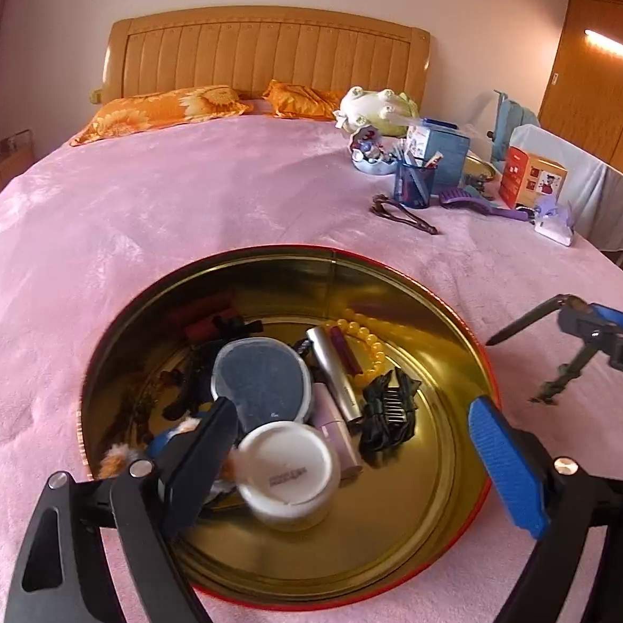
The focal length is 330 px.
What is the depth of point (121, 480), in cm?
6.1
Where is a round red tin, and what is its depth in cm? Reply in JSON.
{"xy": [462, 333], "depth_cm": 23.1}
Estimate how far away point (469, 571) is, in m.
0.16
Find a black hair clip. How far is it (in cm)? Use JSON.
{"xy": [390, 407], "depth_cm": 23.5}
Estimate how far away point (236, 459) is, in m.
0.15
